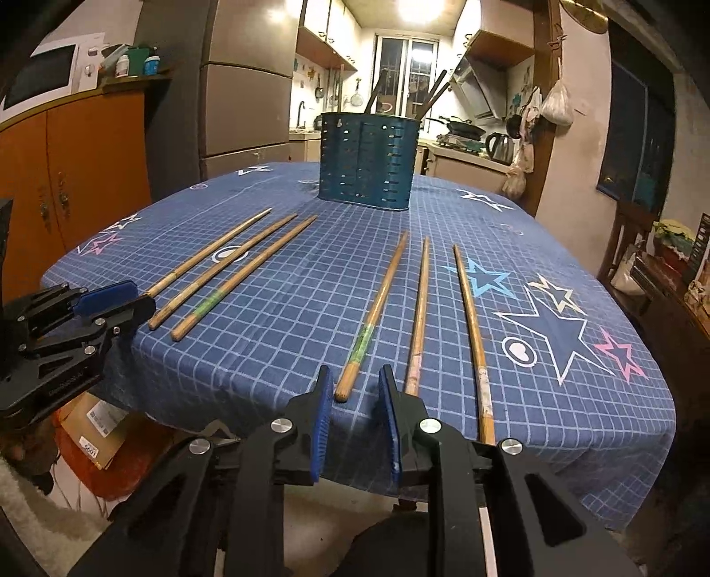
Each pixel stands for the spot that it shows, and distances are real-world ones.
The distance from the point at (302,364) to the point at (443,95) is 3638 mm.
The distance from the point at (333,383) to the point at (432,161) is 1758 mm.
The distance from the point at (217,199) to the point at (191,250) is 218 mm.
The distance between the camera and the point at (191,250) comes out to 244 mm.
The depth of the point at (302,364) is 141 mm.
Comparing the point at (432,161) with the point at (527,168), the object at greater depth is the point at (432,161).
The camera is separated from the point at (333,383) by 132 mm.
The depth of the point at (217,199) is 408 mm.
